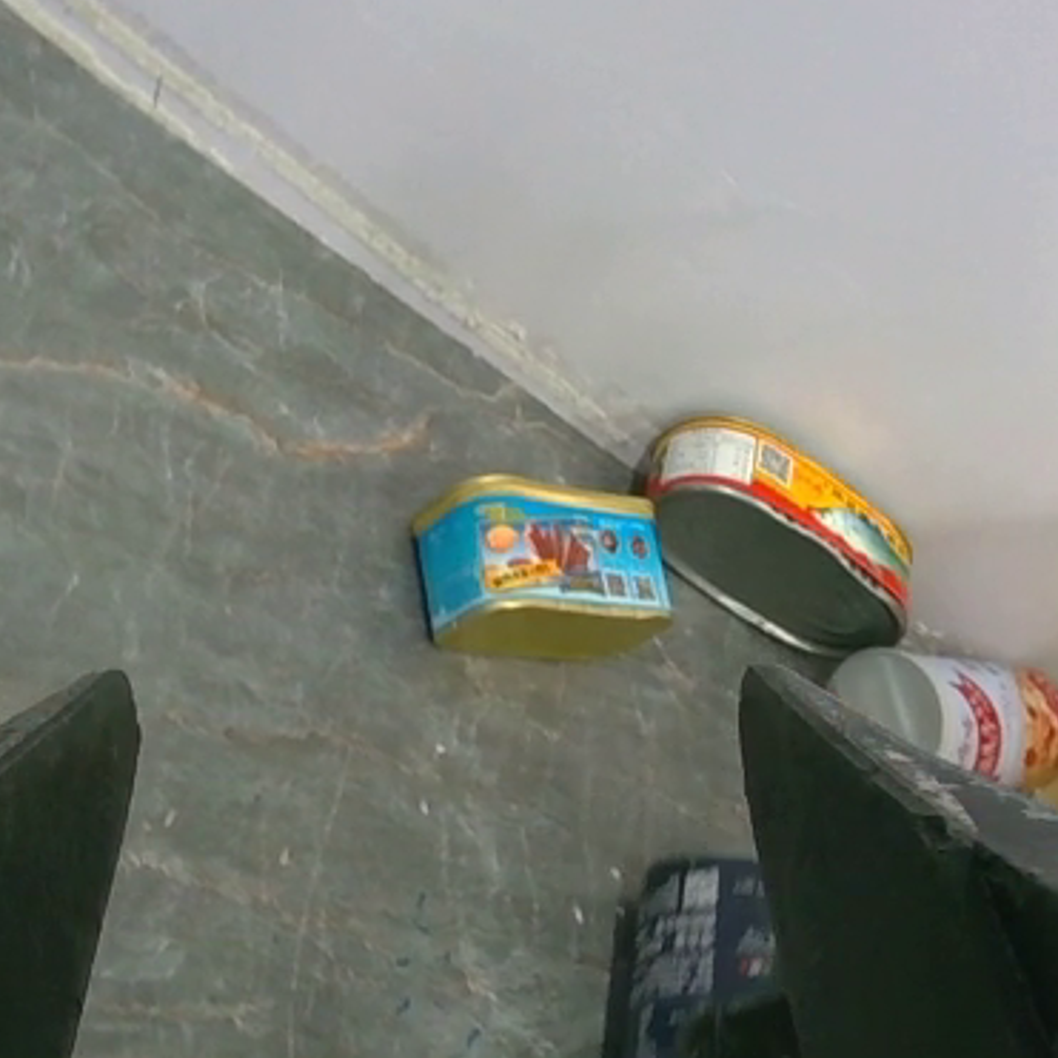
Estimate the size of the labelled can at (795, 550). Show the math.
Real size ≈ 14.0 cm
Opposite edges: (650, 453), (904, 623)
Size in pixels = sqrt((904 - 650)^2 + (623 - 453)^2) = 306 px
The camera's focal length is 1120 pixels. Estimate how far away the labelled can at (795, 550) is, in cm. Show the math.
Distance = focal length * real size / size in pixels = 1120 * 14.0 / 306 = 51.2 cm
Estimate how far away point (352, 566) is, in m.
0.422
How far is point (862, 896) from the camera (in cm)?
10.5
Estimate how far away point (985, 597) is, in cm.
55.5
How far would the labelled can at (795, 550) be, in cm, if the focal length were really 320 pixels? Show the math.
Distance = focal length * real size / size in pixels = 320 * 14.0 / 306 = 14.6 cm
